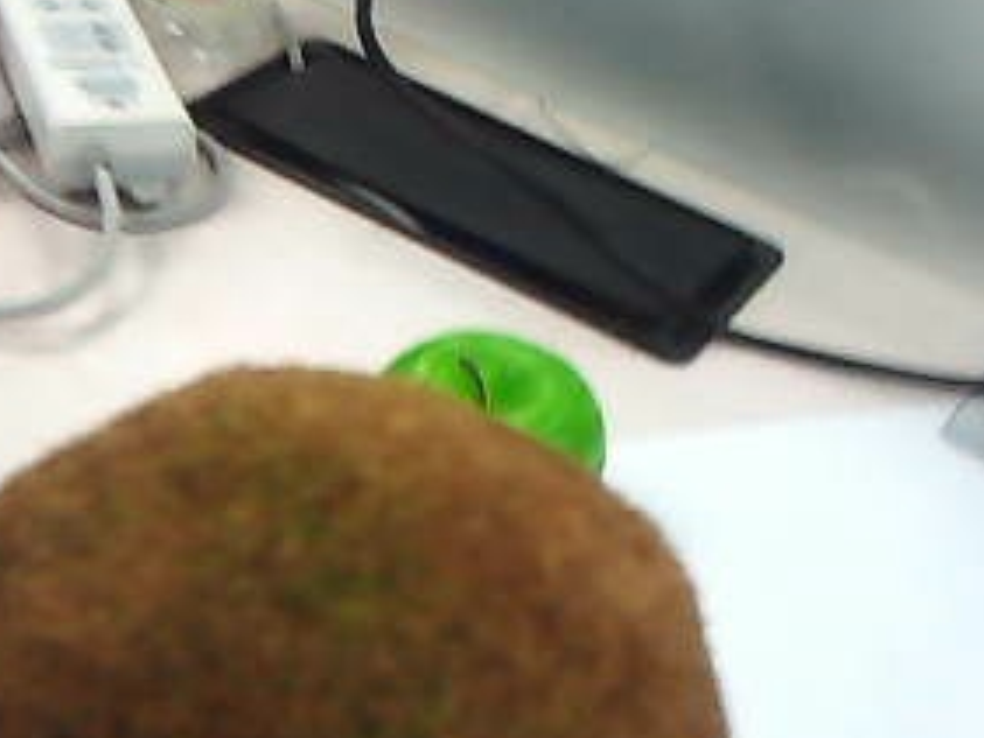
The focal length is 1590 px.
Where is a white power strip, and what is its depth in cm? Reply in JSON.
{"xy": [96, 103], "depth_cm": 63.2}
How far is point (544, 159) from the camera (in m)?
0.731
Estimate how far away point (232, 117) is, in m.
0.716
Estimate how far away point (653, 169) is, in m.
0.751
